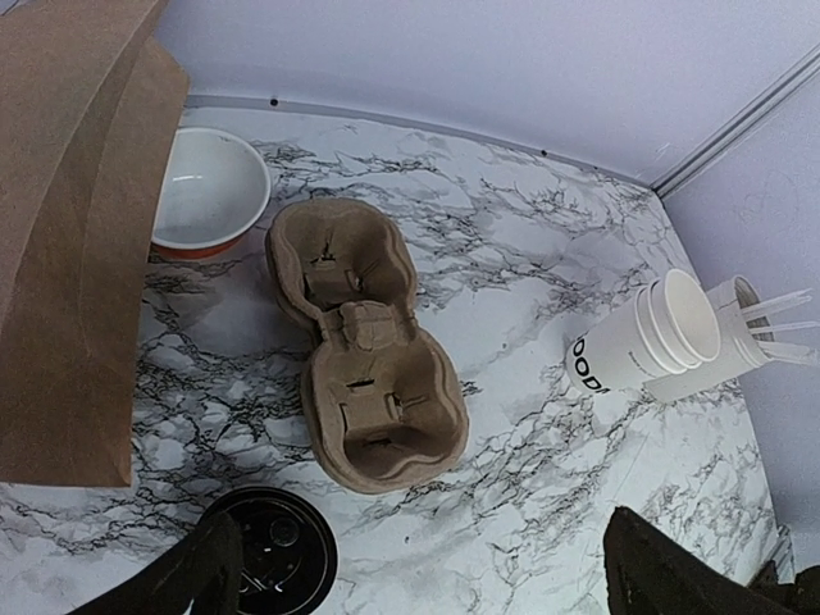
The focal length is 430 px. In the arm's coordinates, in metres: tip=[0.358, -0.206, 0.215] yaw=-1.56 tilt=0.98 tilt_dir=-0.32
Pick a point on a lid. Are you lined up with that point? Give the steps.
Lid: at (288, 545)
Spot straight below the gripper: (293, 525)
Offset right in the image ≈ -0.002 m
Offset up in the image ≈ -0.013 m
Image right, in the arm's axes = (cos(yaw), sin(yaw)) = (cos(-1.56), sin(-1.56)) = (0.011, -1.000)
Image up, in the arm's axes = (-sin(yaw), cos(yaw)) = (1.000, 0.011)
Move = offset right × image right + offset up × image up = -0.002 × (0.011, -1.000) + (-0.013) × (1.000, 0.011) = (-0.013, 0.002) m
Target = tip + move = (0.358, -0.206) + (-0.013, 0.002) = (0.345, -0.204) m
Distance to move = √((-0.013)² + 0.002²) = 0.013 m
Lined up (within 0.02 m)? 0.013 < 0.02, so yes
